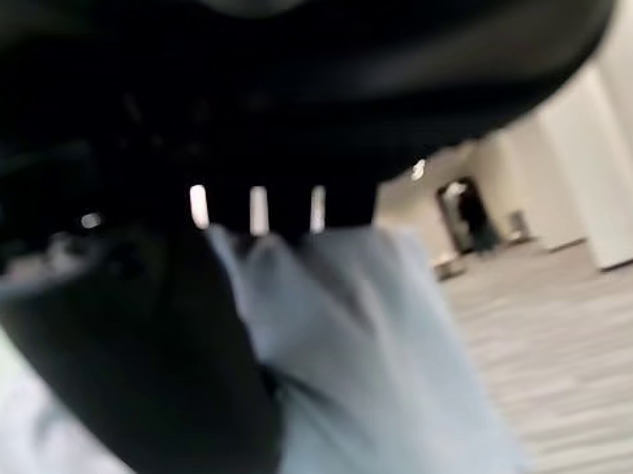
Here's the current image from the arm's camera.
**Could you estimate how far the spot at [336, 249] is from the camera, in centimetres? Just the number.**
9.5

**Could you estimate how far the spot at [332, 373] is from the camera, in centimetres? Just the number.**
8.4

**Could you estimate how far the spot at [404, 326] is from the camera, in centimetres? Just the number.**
9.4

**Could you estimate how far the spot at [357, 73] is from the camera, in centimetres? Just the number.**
5.5

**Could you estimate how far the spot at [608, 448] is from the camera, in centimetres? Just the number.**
130.5

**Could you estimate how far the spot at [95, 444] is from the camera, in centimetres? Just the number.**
9.0

